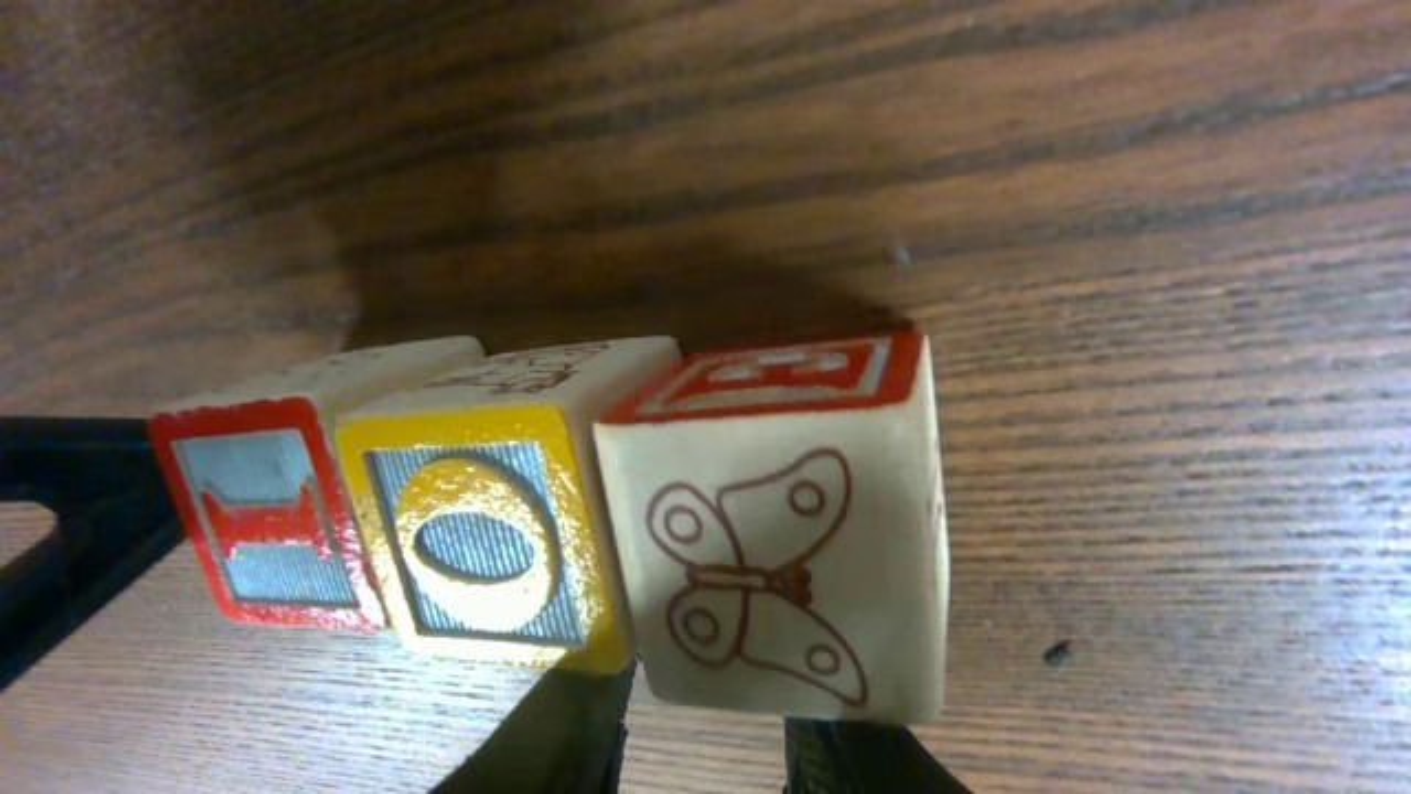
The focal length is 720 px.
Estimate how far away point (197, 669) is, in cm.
15.6
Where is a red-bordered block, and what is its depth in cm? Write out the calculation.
Location: (243, 453)
Opposite edges: (229, 407), (302, 625)
Size in the image = √((302 - 229)² + (625 - 407)²) = 230 px
True size ≈ 2.9 cm
Depth = focal length × true size / size in the image = 720 × 2.9 / 230 = 9.1 cm
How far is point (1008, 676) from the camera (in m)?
0.09
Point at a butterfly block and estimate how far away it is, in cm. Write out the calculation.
Location: (772, 451)
Opposite edges: (619, 557), (942, 524)
Size in the image = √((942 - 619)² + (557 - 524)²) = 325 px
True size ≈ 3.0 cm
Depth = focal length × true size / size in the image = 720 × 3.0 / 325 = 6.6 cm
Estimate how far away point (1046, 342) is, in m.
0.08
